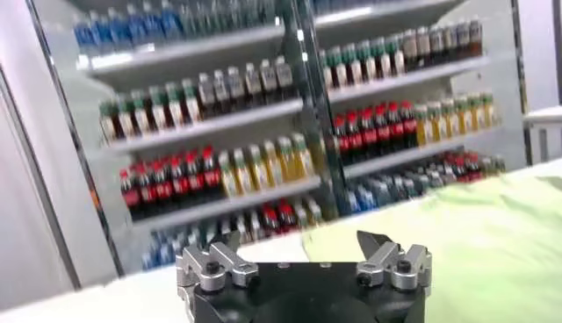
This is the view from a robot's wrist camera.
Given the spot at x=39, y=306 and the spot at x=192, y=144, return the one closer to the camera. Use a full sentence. In this photo, of the spot at x=39, y=306 and the spot at x=192, y=144, the one closer to the camera is the spot at x=39, y=306.
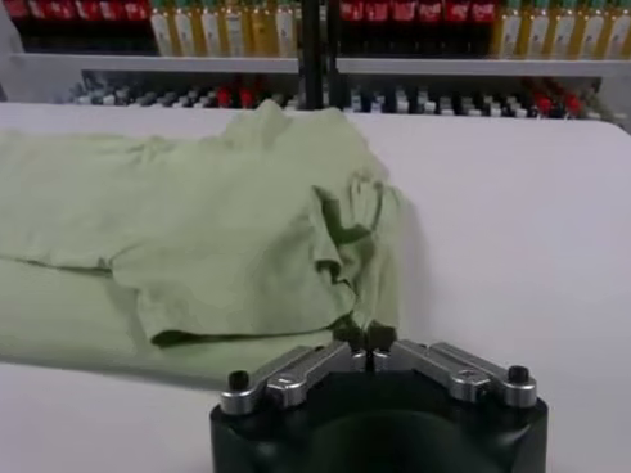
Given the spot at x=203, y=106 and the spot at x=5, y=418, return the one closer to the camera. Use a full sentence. In this photo, of the spot at x=203, y=106 and the spot at x=5, y=418, the one closer to the camera is the spot at x=5, y=418.
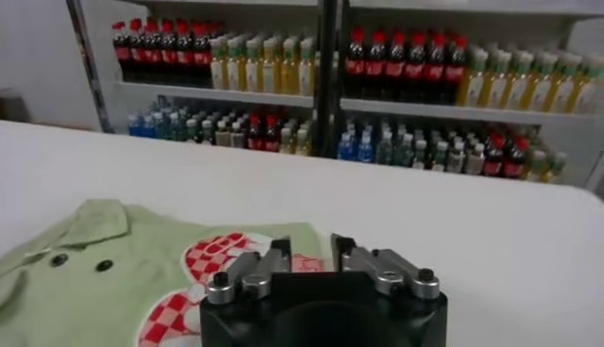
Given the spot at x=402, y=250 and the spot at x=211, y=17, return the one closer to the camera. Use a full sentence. In this photo, of the spot at x=402, y=250 and the spot at x=211, y=17, the one closer to the camera is the spot at x=402, y=250.
